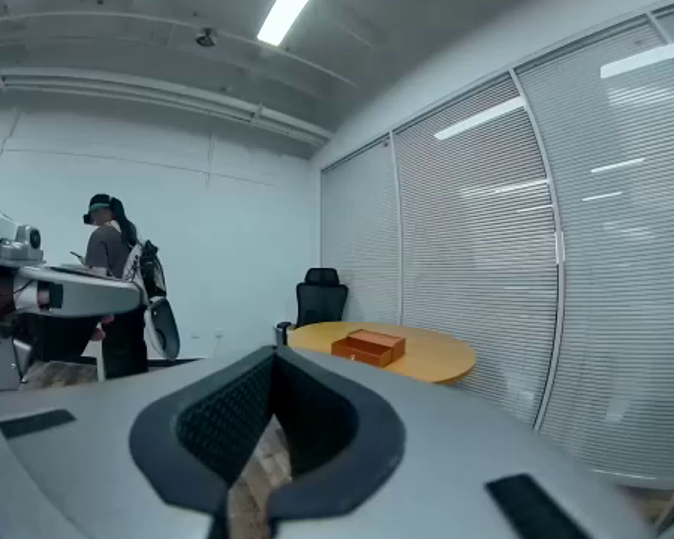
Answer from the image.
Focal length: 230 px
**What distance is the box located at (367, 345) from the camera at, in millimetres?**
1067 millimetres.

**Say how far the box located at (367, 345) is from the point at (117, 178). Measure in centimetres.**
266.7 centimetres.

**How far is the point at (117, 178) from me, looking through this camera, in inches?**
58.4 inches.

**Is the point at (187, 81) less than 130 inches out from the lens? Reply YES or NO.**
YES.

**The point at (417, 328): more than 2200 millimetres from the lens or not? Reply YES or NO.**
NO.

